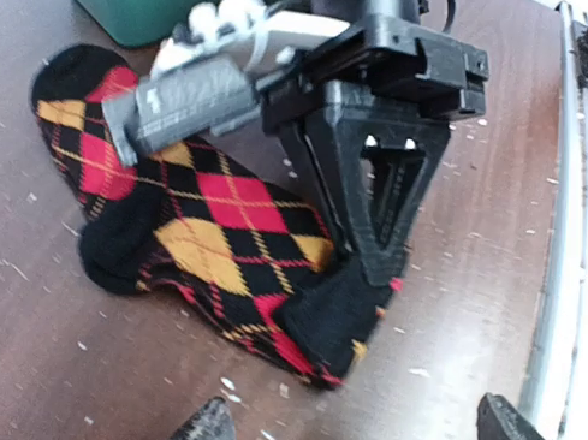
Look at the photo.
What about the argyle sock, within 60 millimeters of the jaw tips? (Y/N)
Answer: N.
